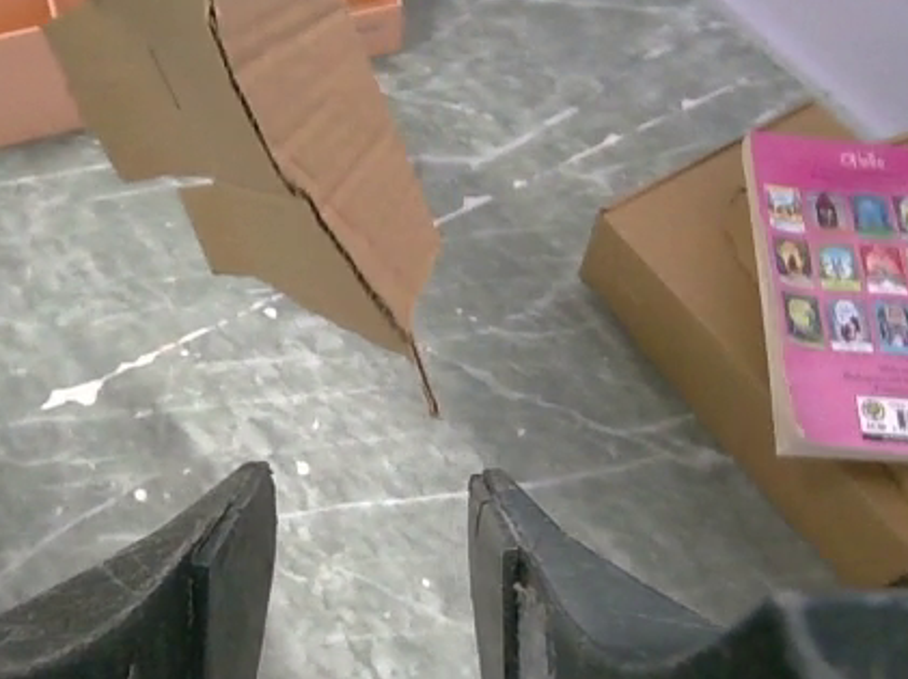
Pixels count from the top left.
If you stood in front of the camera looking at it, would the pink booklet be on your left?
yes
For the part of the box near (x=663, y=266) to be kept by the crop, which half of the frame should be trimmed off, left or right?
left
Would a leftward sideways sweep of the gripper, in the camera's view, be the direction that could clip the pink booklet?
no
